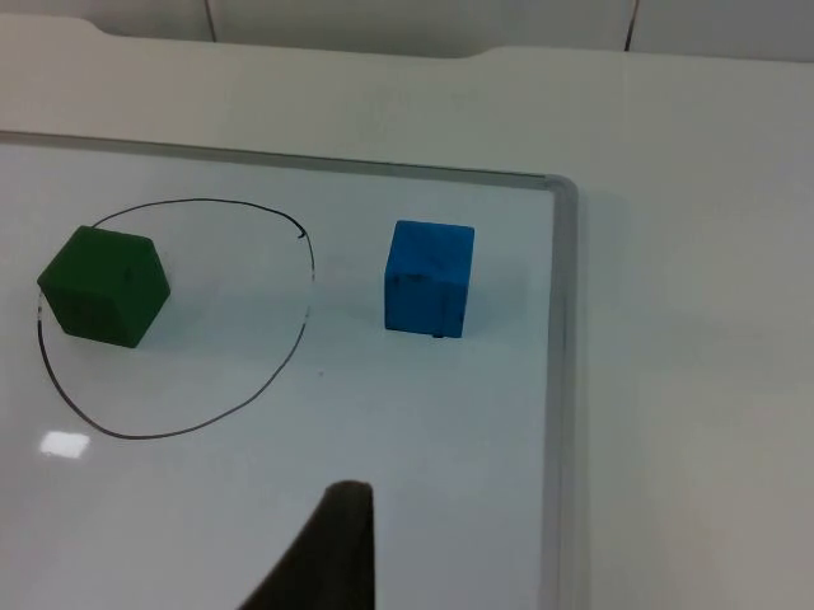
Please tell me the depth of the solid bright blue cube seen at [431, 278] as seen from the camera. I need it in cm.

45.2

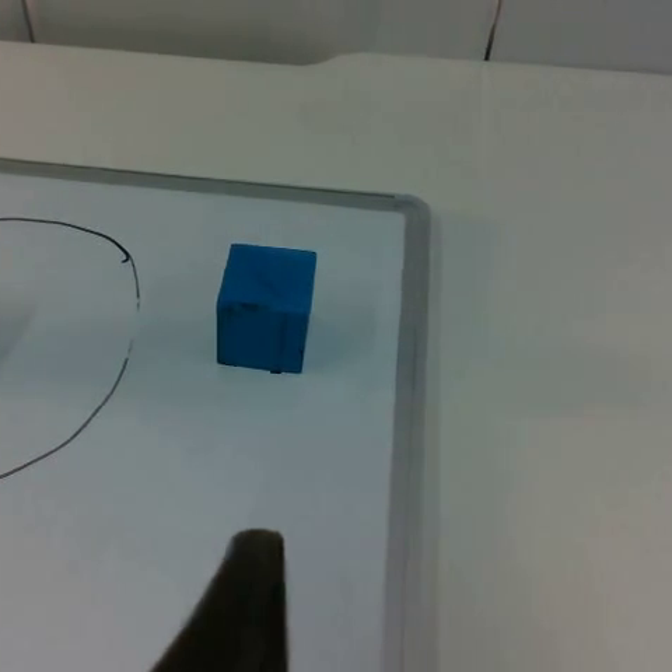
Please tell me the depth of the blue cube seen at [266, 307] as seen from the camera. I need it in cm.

45.1

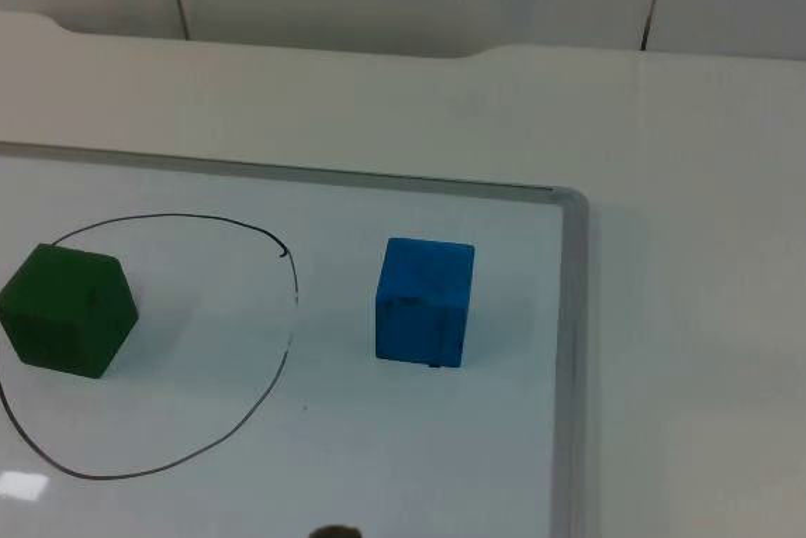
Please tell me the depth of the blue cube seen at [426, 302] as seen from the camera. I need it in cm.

45.2

